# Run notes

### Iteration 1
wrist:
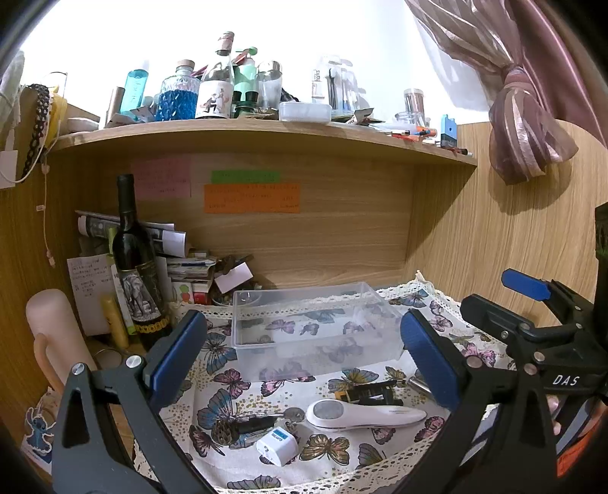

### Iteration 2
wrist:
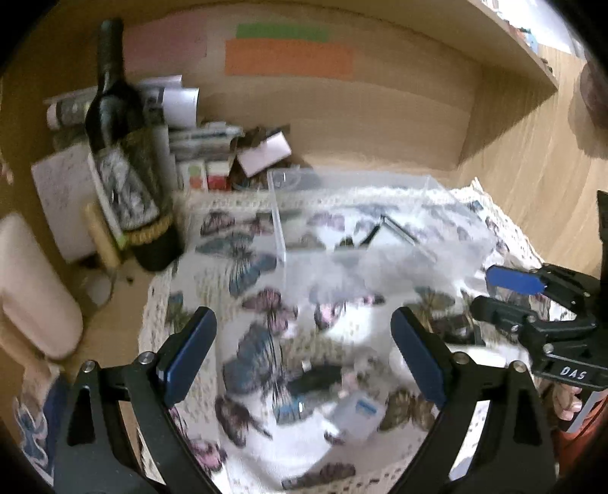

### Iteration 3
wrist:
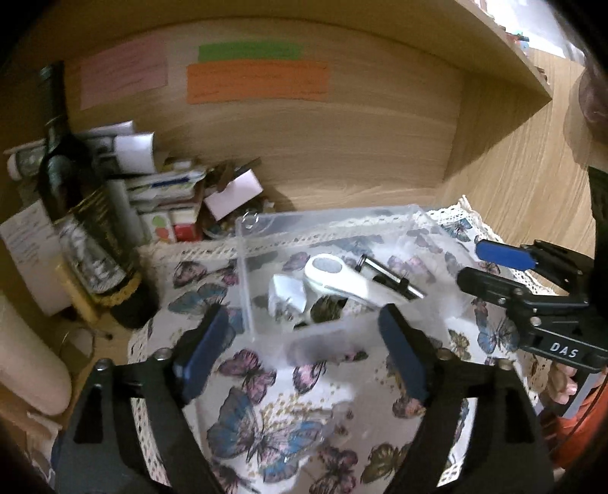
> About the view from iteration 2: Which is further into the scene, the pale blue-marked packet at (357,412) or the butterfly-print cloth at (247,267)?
It would be the butterfly-print cloth.
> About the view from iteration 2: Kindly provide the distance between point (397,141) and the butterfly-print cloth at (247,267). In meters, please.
Close to 0.378 m.
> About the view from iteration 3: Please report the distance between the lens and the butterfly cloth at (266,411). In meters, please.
It's about 0.164 m away.
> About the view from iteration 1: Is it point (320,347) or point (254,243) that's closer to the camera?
Point (320,347) is nearer.
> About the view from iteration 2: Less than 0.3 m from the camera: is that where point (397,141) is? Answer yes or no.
No
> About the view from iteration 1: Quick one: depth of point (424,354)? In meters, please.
Close to 0.082 m.
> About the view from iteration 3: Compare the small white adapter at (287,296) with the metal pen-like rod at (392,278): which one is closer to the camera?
The small white adapter sits closer.
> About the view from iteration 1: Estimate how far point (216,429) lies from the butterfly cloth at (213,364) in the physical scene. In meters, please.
approx 0.121 m
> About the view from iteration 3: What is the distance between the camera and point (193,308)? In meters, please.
It's about 0.234 m away.
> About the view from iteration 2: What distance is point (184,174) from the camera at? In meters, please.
Maybe 0.255 m.
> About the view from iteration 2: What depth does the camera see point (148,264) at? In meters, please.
Point (148,264) sits about 0.235 m away.
